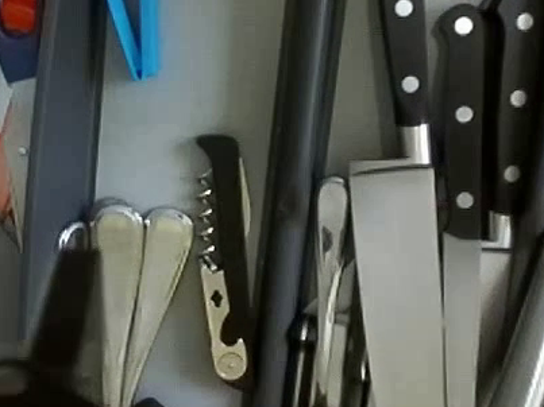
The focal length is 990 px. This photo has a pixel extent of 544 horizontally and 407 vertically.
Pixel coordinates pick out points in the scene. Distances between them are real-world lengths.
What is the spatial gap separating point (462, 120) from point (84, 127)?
0.566 ft

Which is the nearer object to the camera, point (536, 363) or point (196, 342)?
point (536, 363)

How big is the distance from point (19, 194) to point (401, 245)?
182mm

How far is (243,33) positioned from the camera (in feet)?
1.505

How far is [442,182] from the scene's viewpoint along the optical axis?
0.458 meters

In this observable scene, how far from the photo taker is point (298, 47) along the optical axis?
0.443m

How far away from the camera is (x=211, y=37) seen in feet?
1.507

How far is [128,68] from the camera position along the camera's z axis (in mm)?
463

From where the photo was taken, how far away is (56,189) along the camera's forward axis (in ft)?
1.483

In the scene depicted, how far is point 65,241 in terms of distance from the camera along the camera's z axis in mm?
463

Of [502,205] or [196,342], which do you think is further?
[196,342]

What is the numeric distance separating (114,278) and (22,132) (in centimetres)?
8.4

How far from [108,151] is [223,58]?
0.235ft

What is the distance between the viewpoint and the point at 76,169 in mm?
462

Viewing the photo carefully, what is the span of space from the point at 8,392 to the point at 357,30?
36.5 cm

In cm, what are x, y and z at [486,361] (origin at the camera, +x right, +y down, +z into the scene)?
(9.8, 7.3, 47.2)

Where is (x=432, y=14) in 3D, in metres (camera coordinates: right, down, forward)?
(0.071, -0.086, 0.454)

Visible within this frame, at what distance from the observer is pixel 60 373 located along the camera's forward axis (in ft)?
0.398

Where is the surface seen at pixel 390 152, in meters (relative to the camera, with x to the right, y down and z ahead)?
(0.054, -0.024, 0.466)

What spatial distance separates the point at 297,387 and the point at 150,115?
0.490 feet
